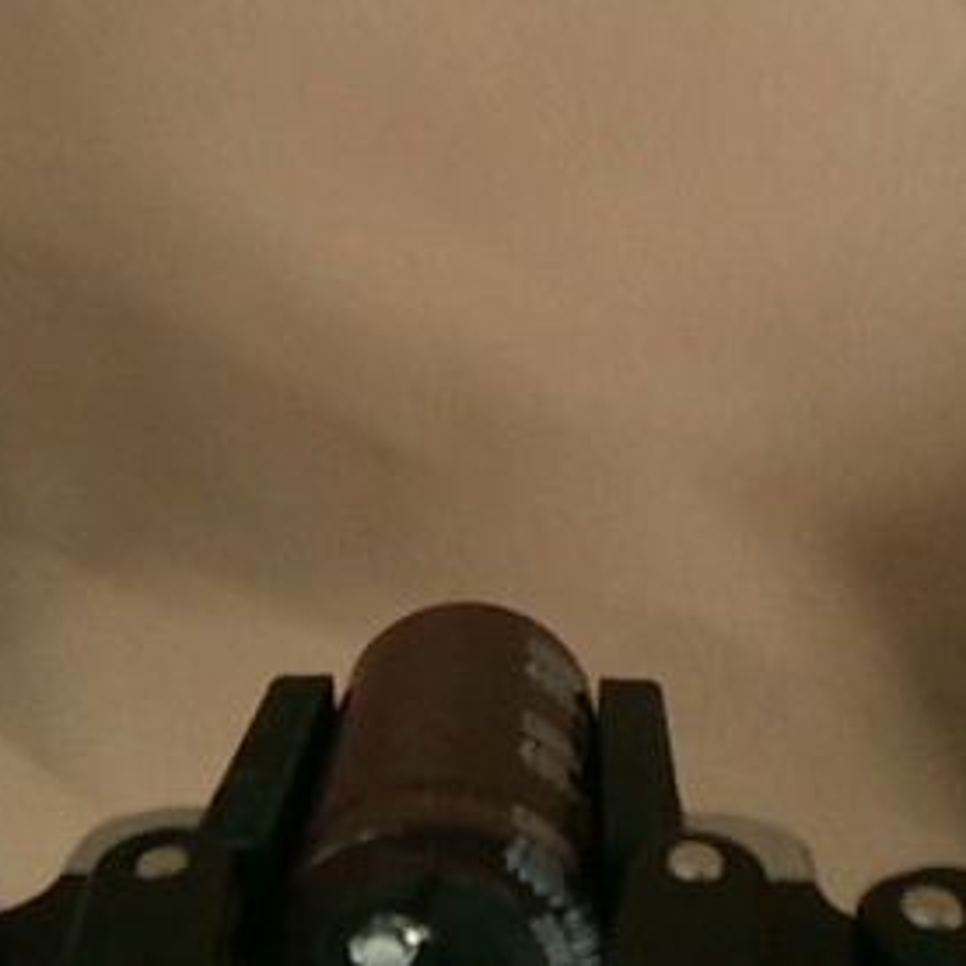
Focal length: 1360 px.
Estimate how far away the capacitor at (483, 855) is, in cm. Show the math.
Real span ≈ 2.7 cm
Edges: (295, 855), (593, 855)
Span in pixels = 593 − 295 = 298 px
Depth = focal length × real span ÷ span in pixels = 1360 × 2.7 ÷ 298 = 12.3 cm
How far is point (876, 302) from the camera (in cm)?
18.5
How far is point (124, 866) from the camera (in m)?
0.117
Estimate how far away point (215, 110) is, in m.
0.179
